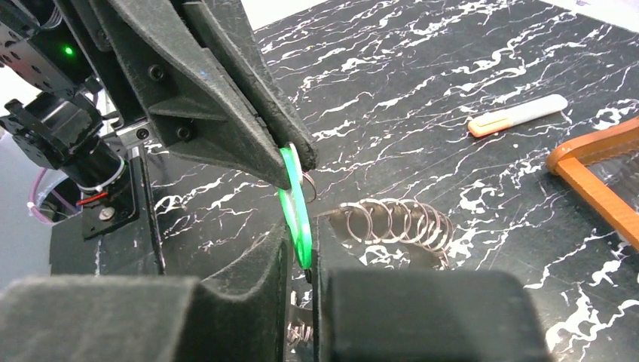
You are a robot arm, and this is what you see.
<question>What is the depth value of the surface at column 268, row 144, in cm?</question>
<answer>12.3 centimetres</answer>
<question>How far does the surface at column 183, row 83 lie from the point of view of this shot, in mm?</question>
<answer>143 millimetres</answer>
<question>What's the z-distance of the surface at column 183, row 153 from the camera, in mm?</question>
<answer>159 millimetres</answer>
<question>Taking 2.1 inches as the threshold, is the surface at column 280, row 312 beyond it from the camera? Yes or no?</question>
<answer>yes</answer>
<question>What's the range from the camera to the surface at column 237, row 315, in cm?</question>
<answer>4.9 centimetres</answer>
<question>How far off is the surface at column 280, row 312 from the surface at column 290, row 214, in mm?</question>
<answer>41 millimetres</answer>
